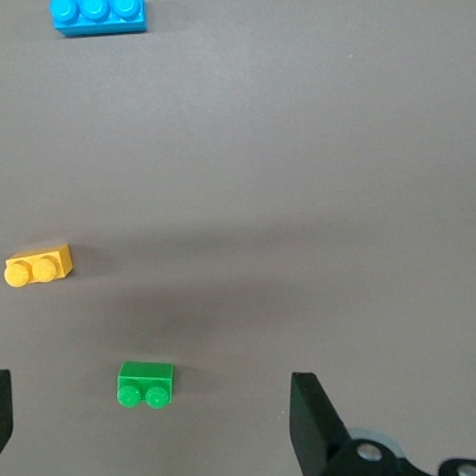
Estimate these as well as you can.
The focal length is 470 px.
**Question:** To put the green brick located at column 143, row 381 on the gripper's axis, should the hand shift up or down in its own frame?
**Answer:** In the tool frame, pointing straight at the green brick located at column 143, row 381 requires the gripper to move down.

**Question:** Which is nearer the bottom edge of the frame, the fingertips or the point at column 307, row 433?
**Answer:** The point at column 307, row 433 is nearer the bottom of the frame than the fingertips.

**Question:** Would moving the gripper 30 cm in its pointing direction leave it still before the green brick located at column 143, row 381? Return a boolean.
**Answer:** True

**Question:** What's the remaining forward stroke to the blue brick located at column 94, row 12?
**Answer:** 33.7 cm forward.

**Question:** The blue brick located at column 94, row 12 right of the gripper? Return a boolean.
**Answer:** False

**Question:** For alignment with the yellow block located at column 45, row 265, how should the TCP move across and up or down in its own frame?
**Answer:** Aligning the claw with the yellow block located at column 45, row 265 in gripper coordinates takes 14.0 cm left and 3.5 cm down.

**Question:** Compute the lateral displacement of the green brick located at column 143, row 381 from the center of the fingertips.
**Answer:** Best guess: 3.6 cm left.

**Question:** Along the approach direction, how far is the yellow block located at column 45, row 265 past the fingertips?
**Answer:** It's 34.9 cm.

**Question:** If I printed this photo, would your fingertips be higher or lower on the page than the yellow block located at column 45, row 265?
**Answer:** The fingertips are lower in the photo.

